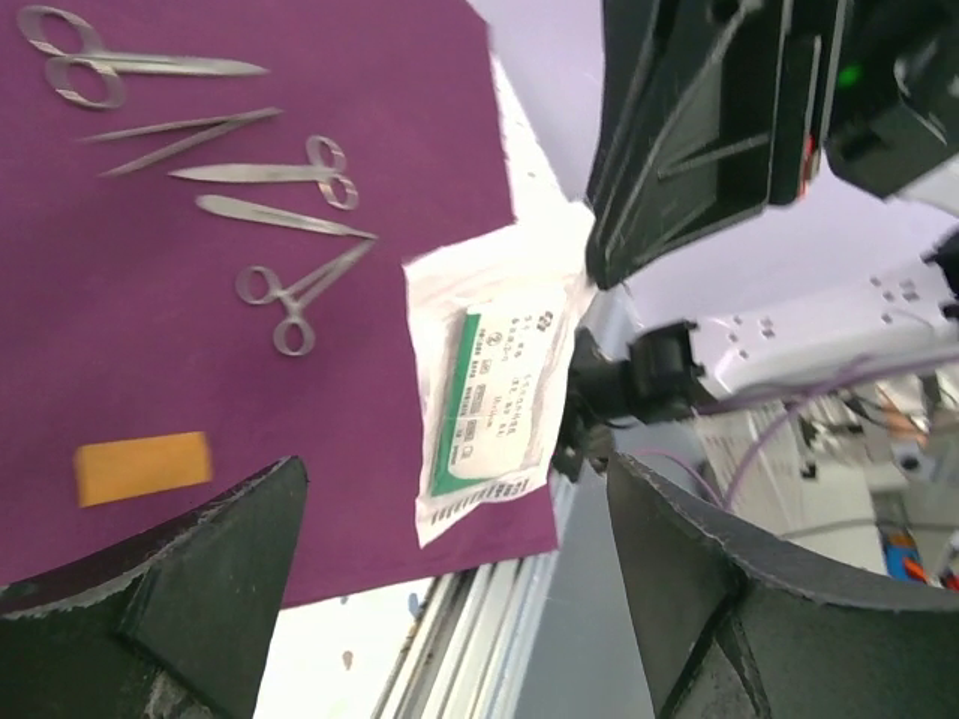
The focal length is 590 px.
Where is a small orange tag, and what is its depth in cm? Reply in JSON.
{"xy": [131, 468], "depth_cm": 25.7}
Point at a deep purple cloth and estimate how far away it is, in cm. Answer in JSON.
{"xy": [131, 340], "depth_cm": 27.1}
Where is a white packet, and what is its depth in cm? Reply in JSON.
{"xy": [498, 300], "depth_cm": 14.6}
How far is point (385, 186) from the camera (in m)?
0.459
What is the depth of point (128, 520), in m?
0.251
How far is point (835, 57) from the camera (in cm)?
18.2
